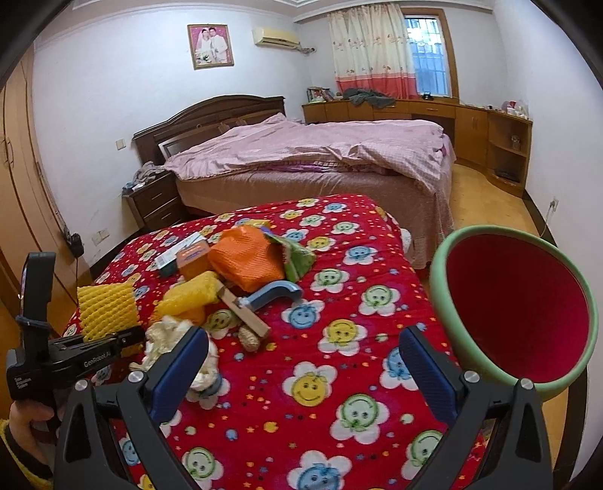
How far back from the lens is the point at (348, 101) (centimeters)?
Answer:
268.3
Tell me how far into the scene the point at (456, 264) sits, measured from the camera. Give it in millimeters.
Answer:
254
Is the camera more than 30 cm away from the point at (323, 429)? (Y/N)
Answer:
N.
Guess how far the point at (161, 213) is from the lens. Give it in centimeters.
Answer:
164.4
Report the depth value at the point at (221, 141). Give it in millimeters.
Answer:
1922
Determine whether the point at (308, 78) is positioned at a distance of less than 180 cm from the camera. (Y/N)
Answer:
N.
